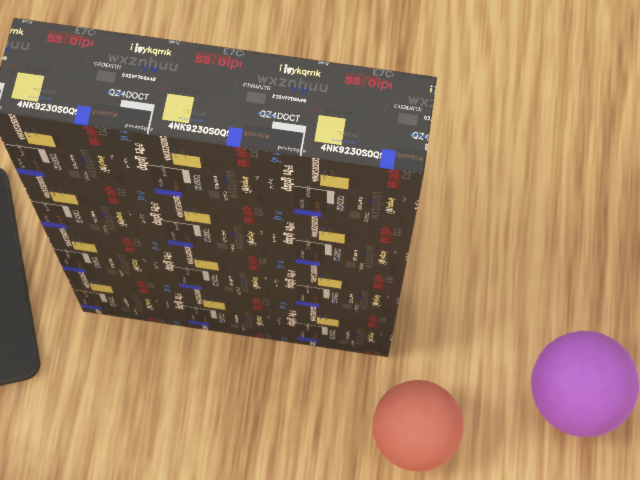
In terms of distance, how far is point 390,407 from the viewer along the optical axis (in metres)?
0.844

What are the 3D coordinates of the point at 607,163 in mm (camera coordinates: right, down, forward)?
(200, -53, 960)

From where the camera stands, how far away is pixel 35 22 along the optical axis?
0.659 metres

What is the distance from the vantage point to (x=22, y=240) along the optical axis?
93.5 cm

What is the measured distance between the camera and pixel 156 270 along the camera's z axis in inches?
32.11

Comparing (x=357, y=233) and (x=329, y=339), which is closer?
(x=357, y=233)

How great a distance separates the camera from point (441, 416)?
2.749 feet

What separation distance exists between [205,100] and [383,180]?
91 millimetres

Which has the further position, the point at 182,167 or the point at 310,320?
the point at 310,320

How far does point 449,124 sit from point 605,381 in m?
0.230

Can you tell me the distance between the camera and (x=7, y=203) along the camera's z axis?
0.936 meters

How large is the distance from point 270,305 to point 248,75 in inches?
8.94

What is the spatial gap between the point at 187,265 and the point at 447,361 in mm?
204

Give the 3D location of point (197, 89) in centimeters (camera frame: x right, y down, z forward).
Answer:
(-5.7, -7.0, 64.6)

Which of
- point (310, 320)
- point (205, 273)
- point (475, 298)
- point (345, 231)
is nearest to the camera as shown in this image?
point (345, 231)

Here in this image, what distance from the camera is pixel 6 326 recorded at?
90.4cm

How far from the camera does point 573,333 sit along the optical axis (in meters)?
0.863

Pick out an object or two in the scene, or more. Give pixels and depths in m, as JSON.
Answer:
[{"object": "ball", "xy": [585, 384], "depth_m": 0.835}]
